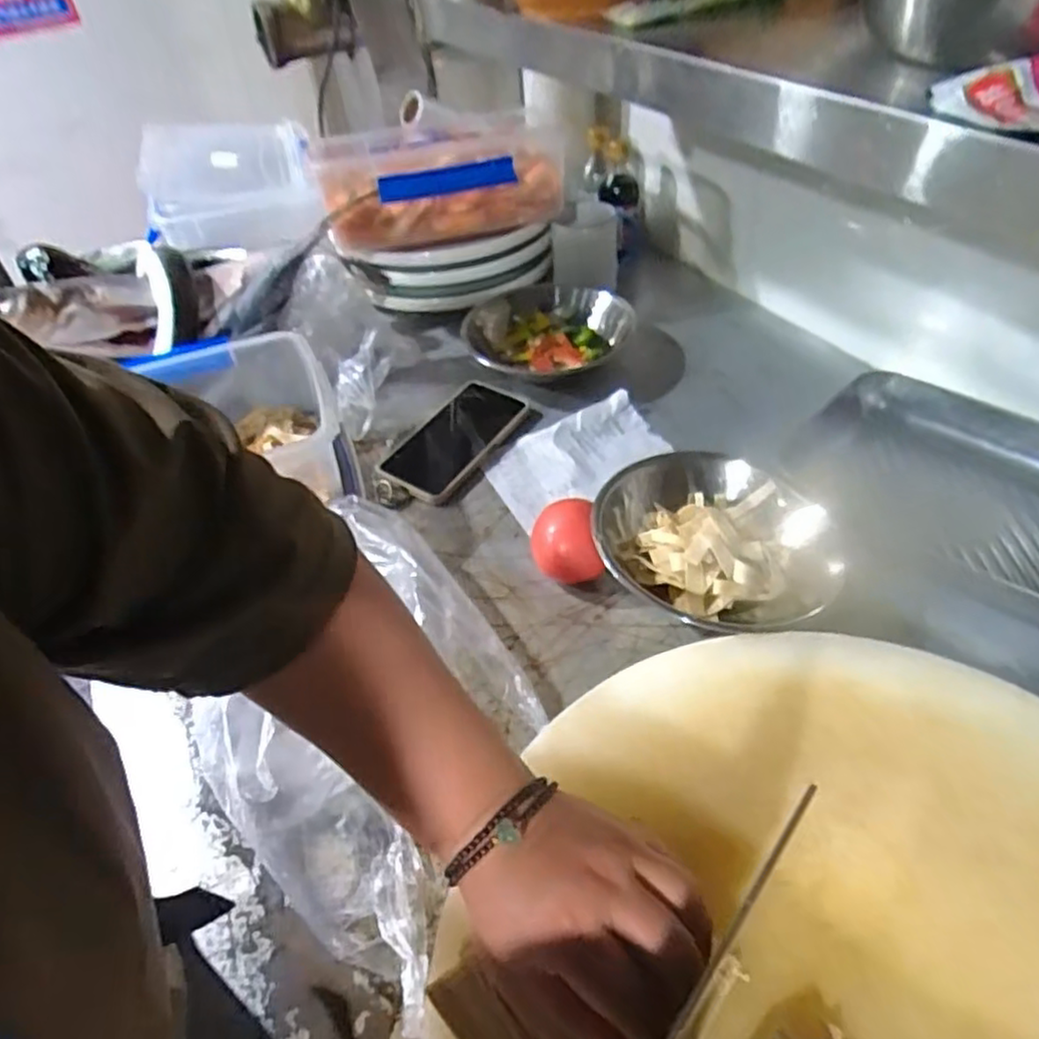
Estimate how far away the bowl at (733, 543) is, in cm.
55.4
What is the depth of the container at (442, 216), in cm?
79.6
